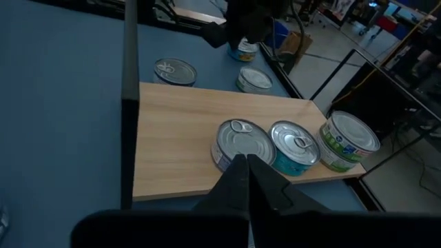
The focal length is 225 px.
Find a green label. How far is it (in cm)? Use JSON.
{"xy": [334, 142], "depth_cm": 34.7}
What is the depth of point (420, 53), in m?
2.297
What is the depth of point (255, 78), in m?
0.524
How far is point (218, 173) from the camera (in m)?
0.288
